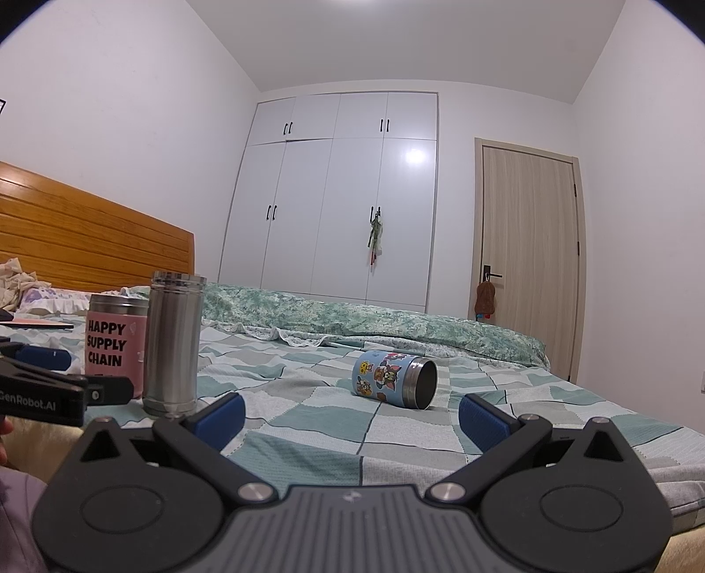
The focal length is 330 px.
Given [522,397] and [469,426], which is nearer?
[469,426]

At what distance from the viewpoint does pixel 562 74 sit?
170.5 cm

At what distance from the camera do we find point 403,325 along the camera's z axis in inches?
43.87

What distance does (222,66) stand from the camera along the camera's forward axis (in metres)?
1.978

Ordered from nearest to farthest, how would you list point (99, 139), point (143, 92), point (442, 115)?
point (99, 139)
point (143, 92)
point (442, 115)

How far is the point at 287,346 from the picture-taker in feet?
3.356

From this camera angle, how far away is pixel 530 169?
2.083 meters

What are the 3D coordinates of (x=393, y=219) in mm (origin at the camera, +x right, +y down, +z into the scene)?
(286, -712, 2299)

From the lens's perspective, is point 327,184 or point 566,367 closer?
point 566,367

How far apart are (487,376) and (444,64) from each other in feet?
8.600

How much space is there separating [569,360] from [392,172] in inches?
75.86

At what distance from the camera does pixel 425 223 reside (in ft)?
7.386

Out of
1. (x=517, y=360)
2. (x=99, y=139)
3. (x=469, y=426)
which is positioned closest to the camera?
(x=469, y=426)

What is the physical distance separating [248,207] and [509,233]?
6.821 feet

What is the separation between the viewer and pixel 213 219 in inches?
94.99

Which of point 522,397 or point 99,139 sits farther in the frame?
point 99,139

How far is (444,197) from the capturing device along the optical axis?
2227 millimetres

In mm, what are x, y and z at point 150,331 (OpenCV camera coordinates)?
(-205, 14, 285)

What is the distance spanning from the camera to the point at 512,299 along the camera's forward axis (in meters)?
2.109

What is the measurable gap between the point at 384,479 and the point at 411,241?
2.215 m

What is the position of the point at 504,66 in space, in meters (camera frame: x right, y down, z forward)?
(1.234, -2.057, 1.875)

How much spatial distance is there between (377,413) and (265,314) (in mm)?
981

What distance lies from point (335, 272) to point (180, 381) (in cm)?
212.7
